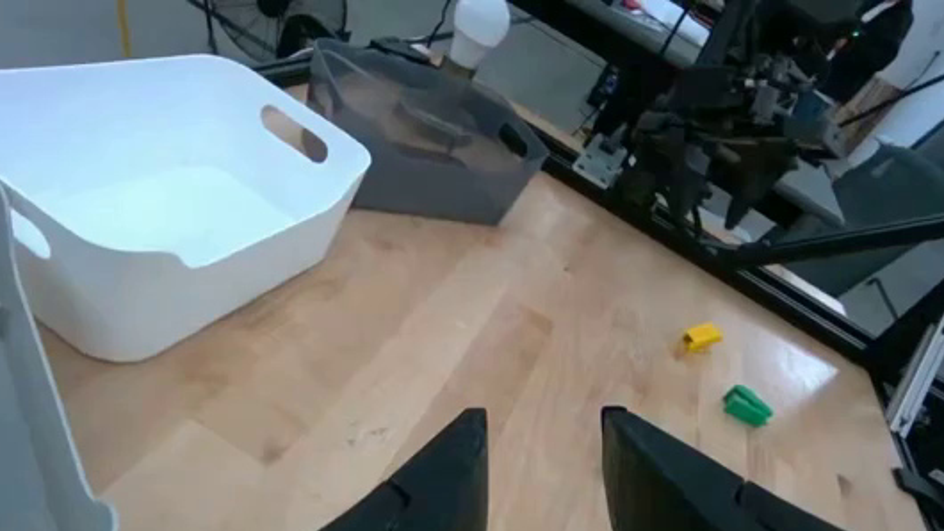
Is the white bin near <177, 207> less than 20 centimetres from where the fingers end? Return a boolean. false
